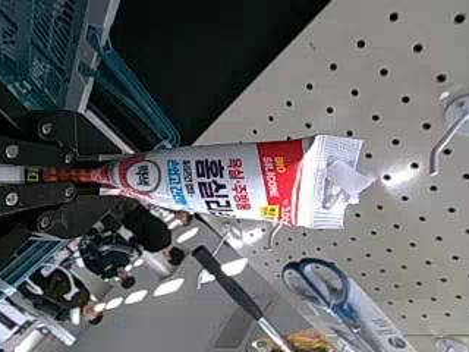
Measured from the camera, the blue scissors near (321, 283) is 31.6 cm away.
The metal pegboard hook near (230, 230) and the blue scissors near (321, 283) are 20.6 cm apart.
